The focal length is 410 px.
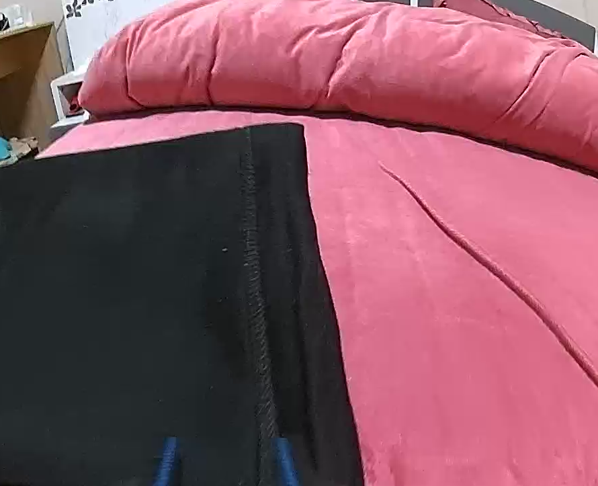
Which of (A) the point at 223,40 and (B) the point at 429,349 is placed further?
(A) the point at 223,40

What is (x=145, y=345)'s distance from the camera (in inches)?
5.72

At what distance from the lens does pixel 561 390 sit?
0.672 ft

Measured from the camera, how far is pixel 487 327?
9.59 inches

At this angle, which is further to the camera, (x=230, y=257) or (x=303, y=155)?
(x=303, y=155)

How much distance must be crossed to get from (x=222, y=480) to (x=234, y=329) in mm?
61

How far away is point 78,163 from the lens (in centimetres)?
23.4

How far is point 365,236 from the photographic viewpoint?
1.058 ft

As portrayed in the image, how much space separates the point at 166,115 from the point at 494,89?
0.499 m

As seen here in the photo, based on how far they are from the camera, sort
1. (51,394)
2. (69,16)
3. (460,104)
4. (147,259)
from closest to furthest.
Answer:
(51,394), (147,259), (460,104), (69,16)

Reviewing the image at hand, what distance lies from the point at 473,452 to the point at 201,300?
15.2 cm

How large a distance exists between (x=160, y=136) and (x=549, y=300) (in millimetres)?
492

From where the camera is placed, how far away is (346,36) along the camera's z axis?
1.808ft

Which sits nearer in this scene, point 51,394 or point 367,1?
point 51,394

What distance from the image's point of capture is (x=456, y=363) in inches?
8.63

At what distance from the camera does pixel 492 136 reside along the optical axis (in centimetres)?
57.4

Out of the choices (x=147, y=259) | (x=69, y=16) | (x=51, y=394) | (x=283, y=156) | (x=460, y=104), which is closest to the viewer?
(x=51, y=394)

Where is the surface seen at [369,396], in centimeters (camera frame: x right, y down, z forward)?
(3.8, 7.6, 19.9)

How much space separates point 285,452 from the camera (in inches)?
4.10

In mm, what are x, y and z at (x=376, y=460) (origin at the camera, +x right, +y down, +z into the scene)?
(40, 97, 172)

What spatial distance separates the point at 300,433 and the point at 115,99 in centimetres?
65.7

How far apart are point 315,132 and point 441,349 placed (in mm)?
375

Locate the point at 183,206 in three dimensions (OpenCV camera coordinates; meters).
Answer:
(-0.058, -0.020, 0.206)
